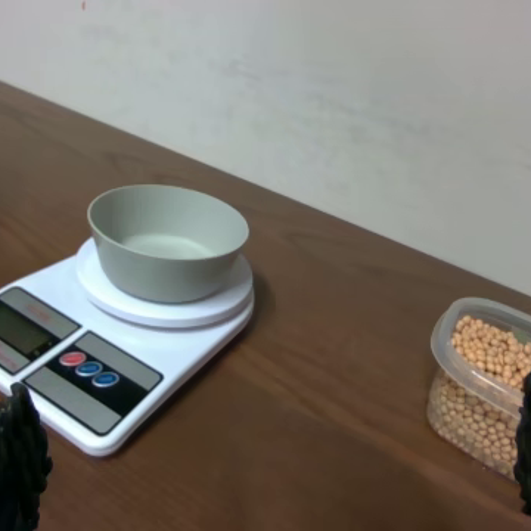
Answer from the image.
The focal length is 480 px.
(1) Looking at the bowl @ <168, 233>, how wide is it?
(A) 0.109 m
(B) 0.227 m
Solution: A
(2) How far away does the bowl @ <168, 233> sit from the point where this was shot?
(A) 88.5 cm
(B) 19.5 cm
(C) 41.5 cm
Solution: C
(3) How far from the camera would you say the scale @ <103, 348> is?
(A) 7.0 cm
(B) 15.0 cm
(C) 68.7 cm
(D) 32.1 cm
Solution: D
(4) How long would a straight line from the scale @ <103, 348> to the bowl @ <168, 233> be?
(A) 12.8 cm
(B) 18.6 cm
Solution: A
